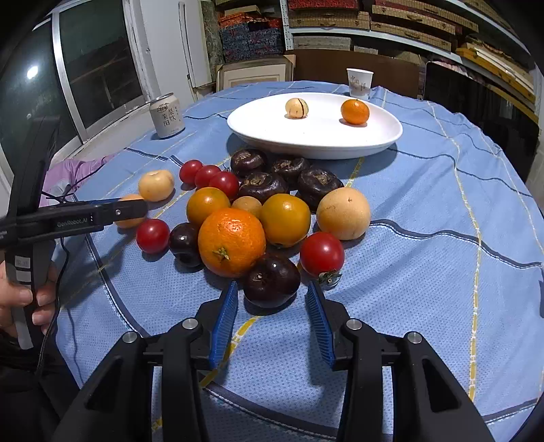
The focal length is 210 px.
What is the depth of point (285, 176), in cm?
19.4
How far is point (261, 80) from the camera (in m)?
1.21
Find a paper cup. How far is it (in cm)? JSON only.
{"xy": [359, 79], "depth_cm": 39.7}
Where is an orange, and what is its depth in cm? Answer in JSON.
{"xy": [231, 235], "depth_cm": 12.1}
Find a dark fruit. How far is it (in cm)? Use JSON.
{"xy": [272, 279], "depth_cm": 11.1}
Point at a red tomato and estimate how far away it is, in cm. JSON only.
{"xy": [322, 252], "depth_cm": 12.3}
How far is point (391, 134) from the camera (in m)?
0.23
